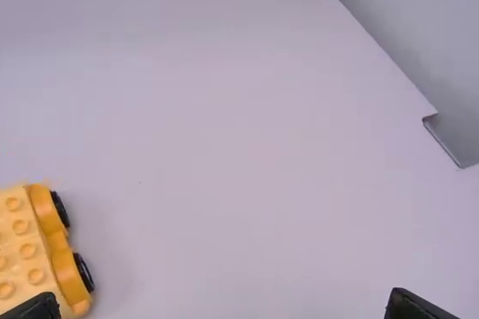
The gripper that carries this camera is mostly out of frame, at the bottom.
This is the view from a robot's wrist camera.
the yellow car at (10, 234) ahead of fingertips along the gripper's axis ... 0.087 m
L/R of the yellow car at (10, 234) w.r.t. gripper ... Left
